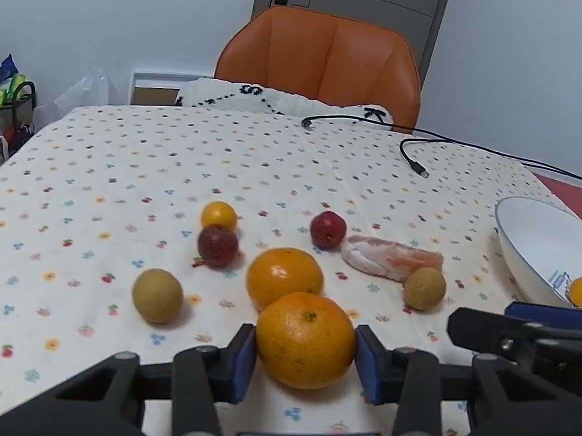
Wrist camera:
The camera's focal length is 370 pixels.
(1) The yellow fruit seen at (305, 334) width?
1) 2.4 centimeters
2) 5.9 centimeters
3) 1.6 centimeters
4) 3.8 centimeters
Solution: 4) 3.8 centimeters
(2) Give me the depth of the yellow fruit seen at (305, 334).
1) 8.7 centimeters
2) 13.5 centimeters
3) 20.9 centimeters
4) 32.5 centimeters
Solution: 2) 13.5 centimeters
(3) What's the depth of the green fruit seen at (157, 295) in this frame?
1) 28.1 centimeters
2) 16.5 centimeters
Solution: 2) 16.5 centimeters
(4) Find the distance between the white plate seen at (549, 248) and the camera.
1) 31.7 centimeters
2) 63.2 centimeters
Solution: 1) 31.7 centimeters
